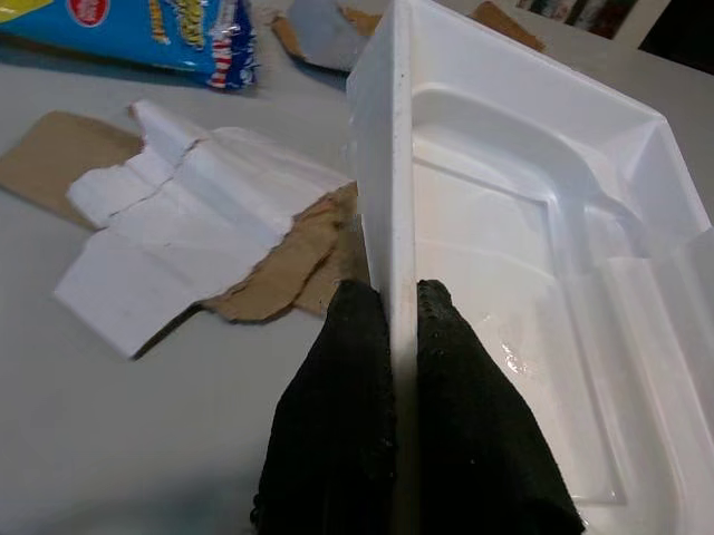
Operator: how far is it the spot at (526, 181) to the spot at (215, 65)
(A) 39.5 cm (B) 85.8 cm (C) 18.2 cm
Robot: C
Operator: What is the direct line distance between the spot at (277, 341) and the spot at (584, 340)?
(A) 24.4 cm (B) 10.3 cm (C) 15.9 cm
Robot: B
Operator: What depth does the camera see the spot at (214, 54) at?
(A) 16.9 cm (B) 25.5 cm
Robot: B
Operator: Which has more distance from the camera: the spot at (463, 36) or the spot at (277, 341)?
(A) the spot at (463, 36) (B) the spot at (277, 341)
Robot: B
Operator: Depth-wise, which is further back, the spot at (215, 65) or the spot at (584, 340)?
(A) the spot at (584, 340) (B) the spot at (215, 65)
Robot: B
Operator: Depth to the spot at (703, 450), please.
(A) 12.8 cm (B) 8.4 cm
Robot: A
Operator: Straight-line distance, the spot at (214, 54) to the spot at (463, 36)?
(A) 36.1 cm (B) 16.9 cm
Robot: B
